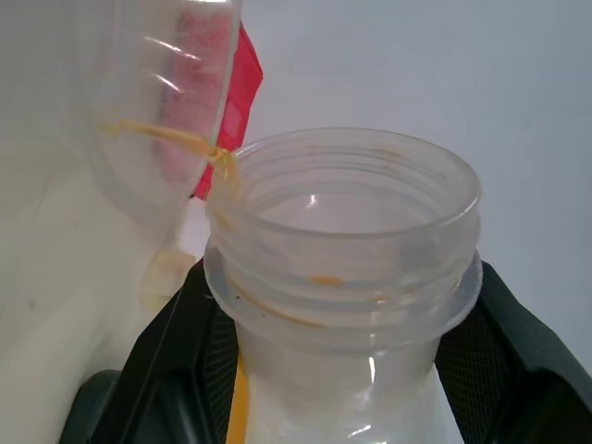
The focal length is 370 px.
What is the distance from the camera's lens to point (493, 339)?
0.063 m

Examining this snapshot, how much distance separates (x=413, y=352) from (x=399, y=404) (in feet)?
0.063

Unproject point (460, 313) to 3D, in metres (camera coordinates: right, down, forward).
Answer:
(0.032, 0.017, 0.067)

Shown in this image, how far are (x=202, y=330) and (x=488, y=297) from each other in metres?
0.053

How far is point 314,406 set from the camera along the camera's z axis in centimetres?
7.9

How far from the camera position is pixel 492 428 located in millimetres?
65

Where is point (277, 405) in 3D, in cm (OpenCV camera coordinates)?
(-0.2, 4.1, 8.0)

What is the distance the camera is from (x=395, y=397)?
0.077 meters

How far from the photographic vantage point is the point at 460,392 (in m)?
0.074

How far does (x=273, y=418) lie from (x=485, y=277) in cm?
5.6

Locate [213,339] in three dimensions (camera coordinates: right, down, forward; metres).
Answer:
(-0.013, 0.021, 0.063)

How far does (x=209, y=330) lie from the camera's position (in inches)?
2.47

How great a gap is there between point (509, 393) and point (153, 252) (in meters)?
0.423

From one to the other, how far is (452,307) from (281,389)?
3.8 centimetres

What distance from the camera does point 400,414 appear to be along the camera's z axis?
0.273ft

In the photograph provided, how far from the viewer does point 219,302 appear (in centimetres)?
6.8

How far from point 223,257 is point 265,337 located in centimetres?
1.7

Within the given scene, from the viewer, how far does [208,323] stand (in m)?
0.064
